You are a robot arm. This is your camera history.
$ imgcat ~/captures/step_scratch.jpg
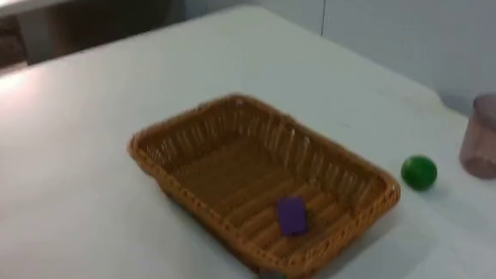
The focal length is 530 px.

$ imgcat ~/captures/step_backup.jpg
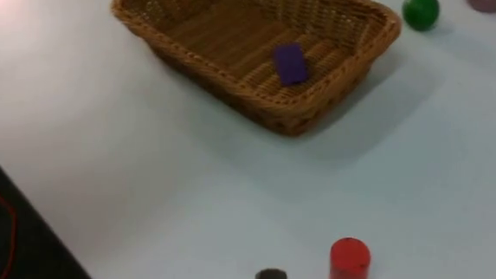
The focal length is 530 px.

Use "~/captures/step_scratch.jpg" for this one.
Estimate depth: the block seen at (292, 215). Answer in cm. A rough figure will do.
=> 59cm.
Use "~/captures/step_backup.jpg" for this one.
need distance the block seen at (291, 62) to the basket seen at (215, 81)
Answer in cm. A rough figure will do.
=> 10cm.
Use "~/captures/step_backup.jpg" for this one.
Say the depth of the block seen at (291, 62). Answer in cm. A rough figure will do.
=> 57cm.
